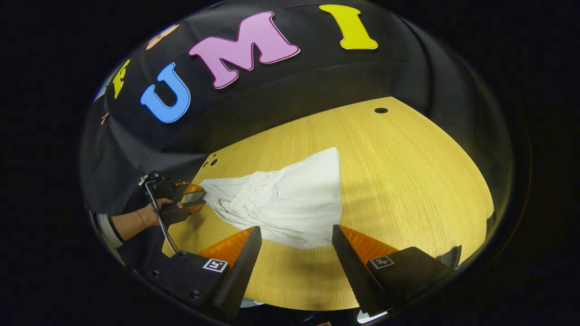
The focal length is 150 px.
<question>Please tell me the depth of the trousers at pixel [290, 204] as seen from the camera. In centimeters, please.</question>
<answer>Approximately 32.4cm</answer>
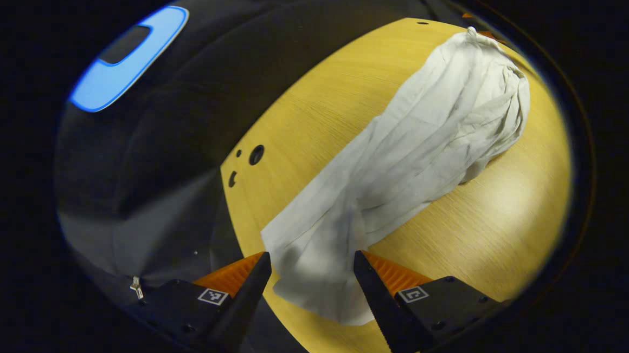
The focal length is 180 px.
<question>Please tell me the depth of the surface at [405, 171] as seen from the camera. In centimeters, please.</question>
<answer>Approximately 17.8cm</answer>
